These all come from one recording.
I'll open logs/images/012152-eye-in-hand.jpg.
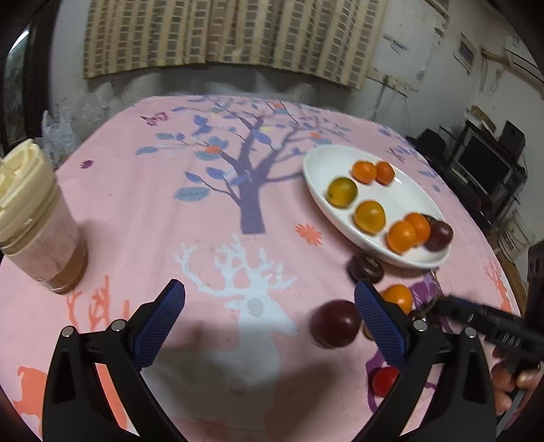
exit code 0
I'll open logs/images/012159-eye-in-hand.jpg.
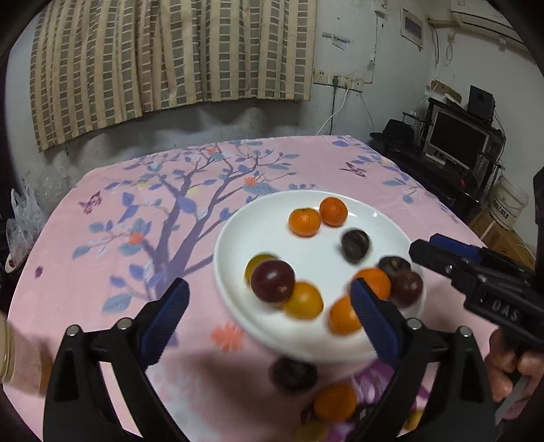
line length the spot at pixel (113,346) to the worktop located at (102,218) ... 13.9 inches
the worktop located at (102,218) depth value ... 11.6 inches
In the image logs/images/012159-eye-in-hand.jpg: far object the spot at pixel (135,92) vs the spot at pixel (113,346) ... The spot at pixel (135,92)
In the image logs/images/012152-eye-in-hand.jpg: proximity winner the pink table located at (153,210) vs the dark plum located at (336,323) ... The dark plum
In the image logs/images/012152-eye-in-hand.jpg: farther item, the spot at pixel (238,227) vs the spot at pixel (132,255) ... The spot at pixel (238,227)
